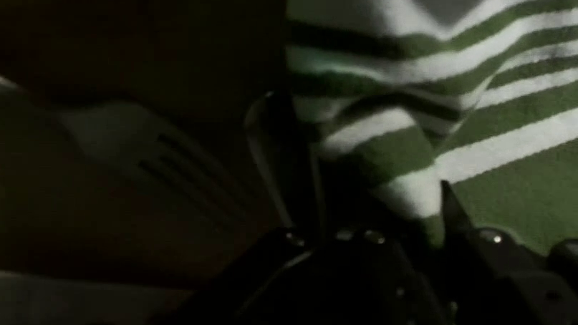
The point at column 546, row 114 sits 212 millimetres from the camera.
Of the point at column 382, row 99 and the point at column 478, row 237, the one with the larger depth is the point at column 382, row 99.
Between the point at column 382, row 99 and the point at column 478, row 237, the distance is 54 millimetres.
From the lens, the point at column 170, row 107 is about 176 millimetres away.
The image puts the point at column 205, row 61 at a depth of 170 millimetres.
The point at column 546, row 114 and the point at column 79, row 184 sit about 182 millimetres from each other.
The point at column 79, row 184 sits 181 millimetres from the camera.
